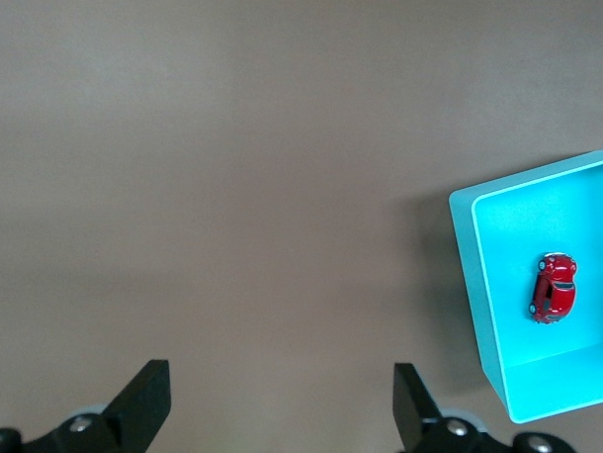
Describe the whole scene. A bright blue open bin holding a small red toy car sits at the right edge of a plain greyish-brown surface. Two black gripper fingers reach in from the bottom of the view. The rest of the surface is empty.
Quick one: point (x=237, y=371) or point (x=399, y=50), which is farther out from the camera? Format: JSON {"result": "point (x=237, y=371)"}
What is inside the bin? A small red toy car is in the bin.
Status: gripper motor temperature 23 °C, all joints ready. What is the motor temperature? The gripper motor temperature is 23 °C.
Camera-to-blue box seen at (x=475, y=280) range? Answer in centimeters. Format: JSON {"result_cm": 50.4}
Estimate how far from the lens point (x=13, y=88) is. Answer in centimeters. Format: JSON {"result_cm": 50.6}
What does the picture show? It shows a red toy car in a blue bin on a plain surface, with black gripper fingers at the bottom edge.
